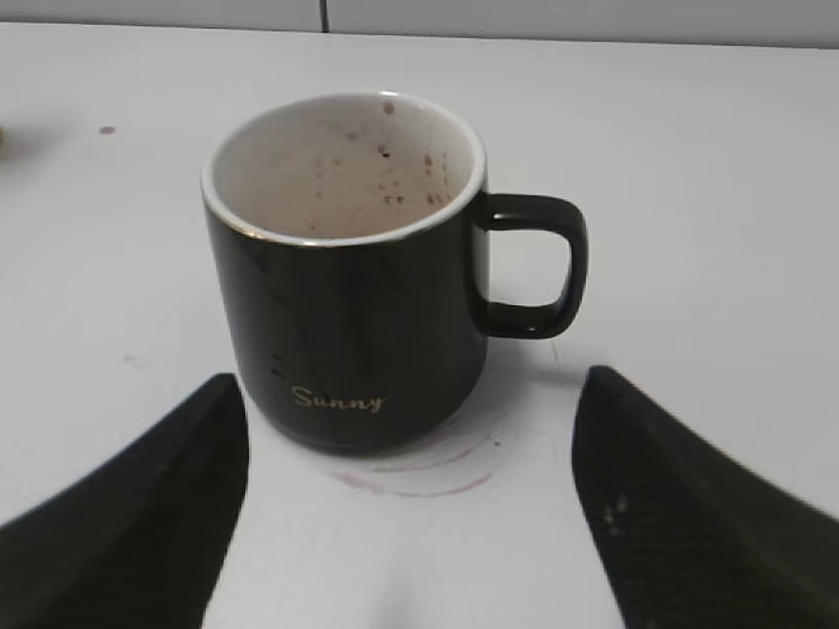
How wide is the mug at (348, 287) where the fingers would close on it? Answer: roughly 9.5 cm
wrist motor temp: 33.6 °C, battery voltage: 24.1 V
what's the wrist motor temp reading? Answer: 33.6 °C
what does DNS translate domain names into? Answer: IP addresses
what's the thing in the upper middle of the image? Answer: a black mug
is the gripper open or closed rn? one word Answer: open
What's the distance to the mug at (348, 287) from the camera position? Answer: roughly 16.2 cm
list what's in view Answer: black mug, white table, two gripper fingers
